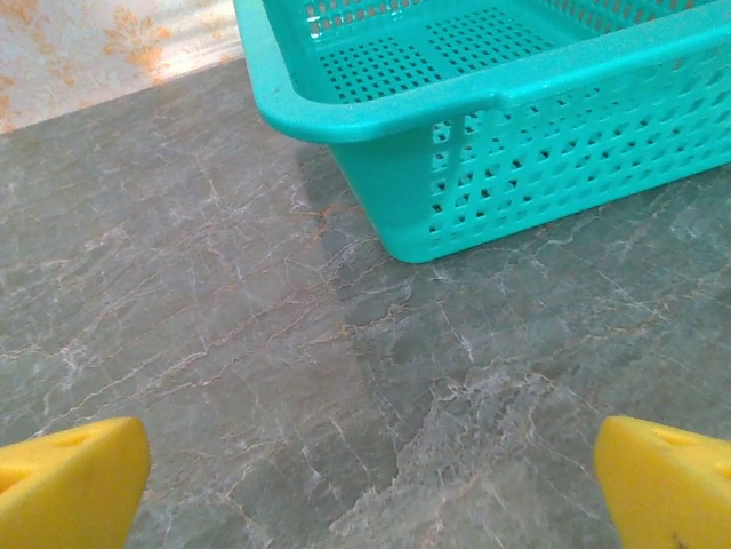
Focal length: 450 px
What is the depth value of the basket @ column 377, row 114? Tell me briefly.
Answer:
It's roughly 11.7 cm from the lens.
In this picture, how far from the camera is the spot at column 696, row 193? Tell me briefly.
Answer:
22.1 cm or so.
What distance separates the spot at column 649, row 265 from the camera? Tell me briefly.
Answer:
Roughly 19.8 cm.
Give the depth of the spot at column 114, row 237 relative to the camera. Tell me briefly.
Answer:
I'd say 27.8 cm.
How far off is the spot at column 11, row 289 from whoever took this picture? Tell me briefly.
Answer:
Close to 26.1 cm.
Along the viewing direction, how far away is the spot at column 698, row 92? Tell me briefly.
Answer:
I'd say 16.1 cm.
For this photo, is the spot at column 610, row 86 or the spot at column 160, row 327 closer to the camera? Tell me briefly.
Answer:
That would be the spot at column 610, row 86.
